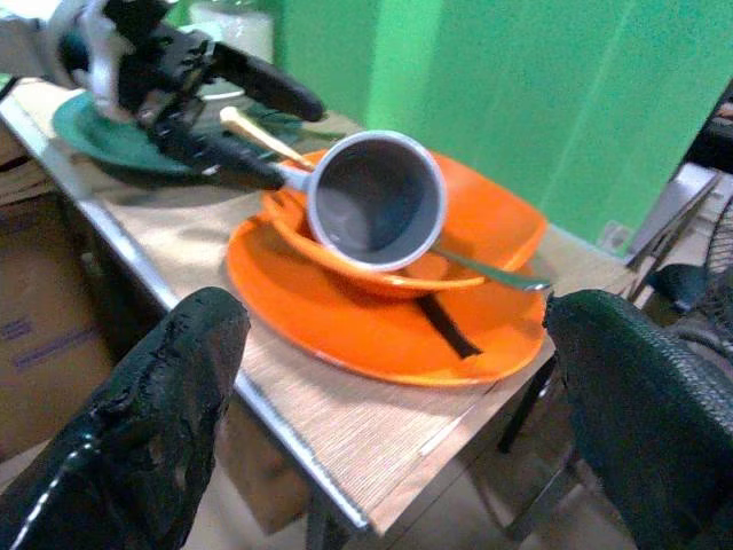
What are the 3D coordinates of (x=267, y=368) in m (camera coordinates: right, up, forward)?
(-0.057, -0.057, 0.269)

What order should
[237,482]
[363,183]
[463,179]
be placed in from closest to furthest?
1. [363,183]
2. [463,179]
3. [237,482]

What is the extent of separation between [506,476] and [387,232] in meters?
0.812

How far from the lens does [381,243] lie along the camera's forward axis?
0.309 metres

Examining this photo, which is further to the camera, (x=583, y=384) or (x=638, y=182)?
(x=638, y=182)

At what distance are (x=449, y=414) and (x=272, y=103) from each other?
271 mm

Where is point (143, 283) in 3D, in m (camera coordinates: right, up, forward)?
(-0.152, -0.010, 0.318)

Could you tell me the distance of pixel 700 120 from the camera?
1.122 feet

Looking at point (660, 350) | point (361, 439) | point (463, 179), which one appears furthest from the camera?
point (463, 179)

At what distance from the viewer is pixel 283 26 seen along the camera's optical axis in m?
0.628

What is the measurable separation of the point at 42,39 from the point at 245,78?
0.420ft

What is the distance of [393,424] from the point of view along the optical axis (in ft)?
0.823

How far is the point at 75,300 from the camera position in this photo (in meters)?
0.832

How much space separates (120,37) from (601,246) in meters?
0.411

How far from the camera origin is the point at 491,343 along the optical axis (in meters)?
0.294

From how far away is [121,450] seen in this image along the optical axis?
0.061m

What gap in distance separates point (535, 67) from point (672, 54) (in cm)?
10.6

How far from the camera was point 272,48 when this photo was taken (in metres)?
0.638

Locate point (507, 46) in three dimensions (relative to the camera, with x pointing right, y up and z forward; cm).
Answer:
(13.1, 20.4, 42.3)

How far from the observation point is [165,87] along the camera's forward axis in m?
0.292

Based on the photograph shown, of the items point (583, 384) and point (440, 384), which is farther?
point (440, 384)

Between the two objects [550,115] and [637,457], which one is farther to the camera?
[550,115]

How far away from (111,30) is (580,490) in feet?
3.439
